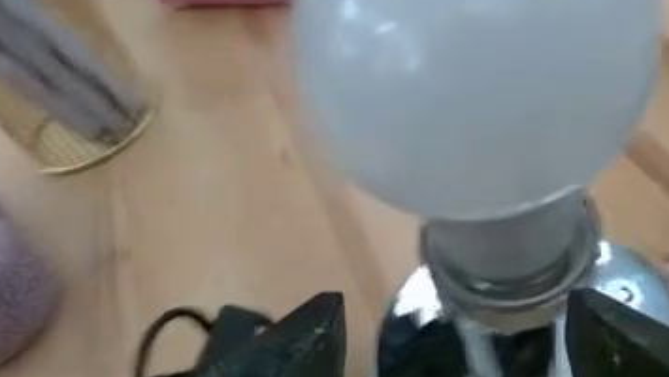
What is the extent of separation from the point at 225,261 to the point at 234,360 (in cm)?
18.5

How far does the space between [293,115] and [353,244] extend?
92mm

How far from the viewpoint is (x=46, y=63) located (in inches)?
12.27

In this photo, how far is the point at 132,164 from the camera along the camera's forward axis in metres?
0.327

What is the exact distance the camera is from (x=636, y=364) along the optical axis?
0.077 meters

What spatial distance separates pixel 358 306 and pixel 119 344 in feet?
0.322

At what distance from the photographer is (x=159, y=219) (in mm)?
291

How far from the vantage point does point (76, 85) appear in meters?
0.322

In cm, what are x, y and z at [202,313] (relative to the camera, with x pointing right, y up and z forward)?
(-5.1, -4.9, 24.5)

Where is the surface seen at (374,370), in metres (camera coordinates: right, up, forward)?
(0.013, -0.058, 0.194)

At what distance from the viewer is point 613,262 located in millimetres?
191

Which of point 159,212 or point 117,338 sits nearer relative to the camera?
point 117,338

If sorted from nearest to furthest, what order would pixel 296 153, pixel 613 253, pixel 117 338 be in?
pixel 613 253 < pixel 117 338 < pixel 296 153

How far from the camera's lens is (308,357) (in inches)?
3.11

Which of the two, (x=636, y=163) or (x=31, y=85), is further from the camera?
(x=31, y=85)

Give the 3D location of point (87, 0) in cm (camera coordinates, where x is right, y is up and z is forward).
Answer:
(-12.1, 9.3, 32.7)

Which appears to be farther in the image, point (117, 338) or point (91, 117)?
point (91, 117)

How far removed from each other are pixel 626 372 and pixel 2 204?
33.5 centimetres

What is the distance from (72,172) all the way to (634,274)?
0.278m

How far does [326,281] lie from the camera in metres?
0.237

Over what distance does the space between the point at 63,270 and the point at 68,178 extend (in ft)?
0.215

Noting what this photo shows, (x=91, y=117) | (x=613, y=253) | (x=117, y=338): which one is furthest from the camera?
(x=91, y=117)

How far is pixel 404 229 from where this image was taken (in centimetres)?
24.1
